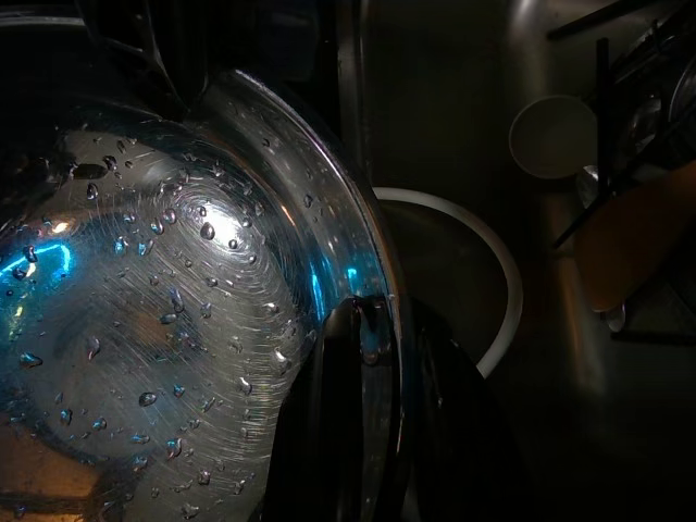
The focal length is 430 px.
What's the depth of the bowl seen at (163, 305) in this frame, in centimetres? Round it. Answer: It's roughly 12 cm from the lens.
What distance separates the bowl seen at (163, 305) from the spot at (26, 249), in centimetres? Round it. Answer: Somewhere around 4 cm.
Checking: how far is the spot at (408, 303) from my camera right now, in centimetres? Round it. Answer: Around 8 cm.
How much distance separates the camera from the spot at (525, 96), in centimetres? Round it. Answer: Around 36 cm.
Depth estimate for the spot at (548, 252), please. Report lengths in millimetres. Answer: About 393 mm from the camera.
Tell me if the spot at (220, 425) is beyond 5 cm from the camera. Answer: yes
